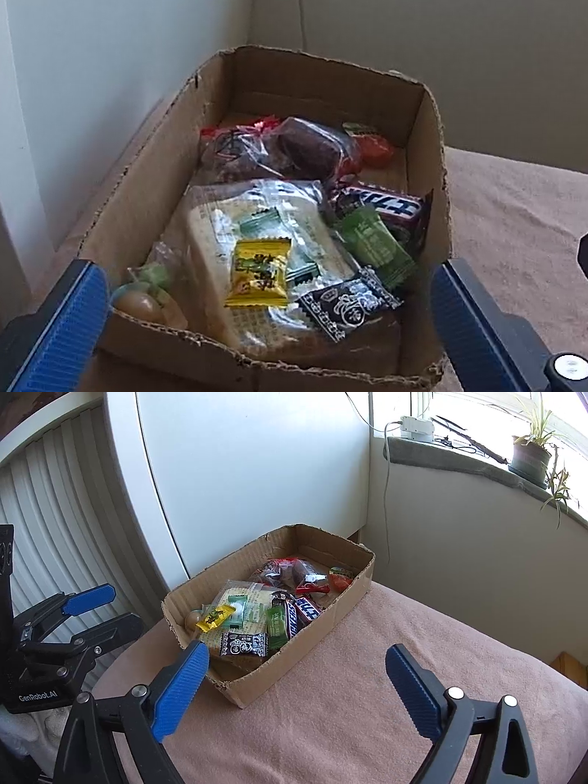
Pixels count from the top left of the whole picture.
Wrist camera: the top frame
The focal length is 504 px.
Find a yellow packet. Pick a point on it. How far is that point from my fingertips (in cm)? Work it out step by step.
Where the fingertips would meet: at (267, 263), depth ~ 13.1 cm
Yellow packet: at (259, 273), depth ~ 22.6 cm
Forward = object depth - fingertip depth = 22.6 - 13.1 = 9.5 cm
Right of the fingertips ~ -0.4 cm
Down from the fingertips ~ 3.0 cm
Distance = sqrt(forward**2 + right**2 + down**2) = sqrt(9.5**2 + (-0.4)**2 + 3.0**2) = 10.0 cm
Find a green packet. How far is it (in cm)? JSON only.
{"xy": [373, 242], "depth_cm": 26.1}
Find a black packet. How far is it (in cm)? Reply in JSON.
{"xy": [349, 304], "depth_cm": 22.1}
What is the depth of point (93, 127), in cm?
32.0
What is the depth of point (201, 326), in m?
0.25
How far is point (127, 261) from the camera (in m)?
0.26
